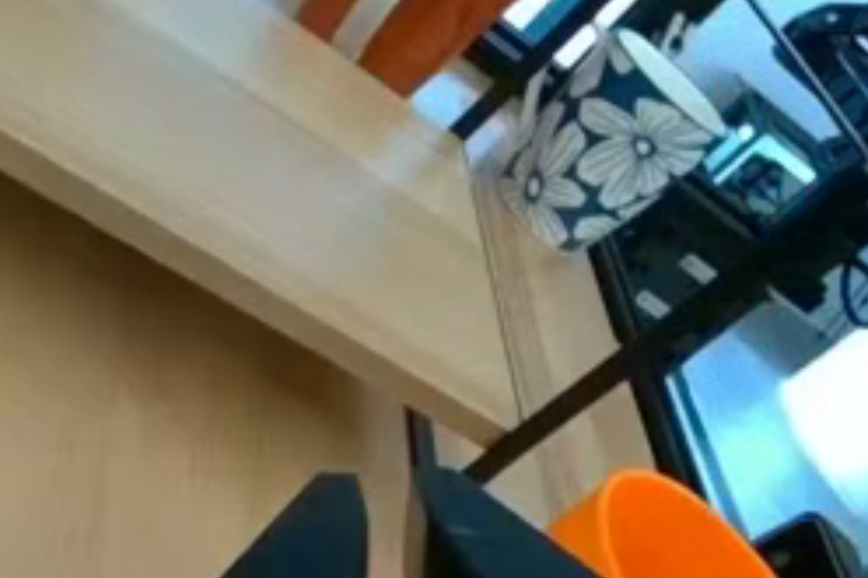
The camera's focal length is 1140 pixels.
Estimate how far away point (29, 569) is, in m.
0.272
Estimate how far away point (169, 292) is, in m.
0.382
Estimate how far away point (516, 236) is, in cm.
62.5
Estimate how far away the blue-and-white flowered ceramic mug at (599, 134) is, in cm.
60.4
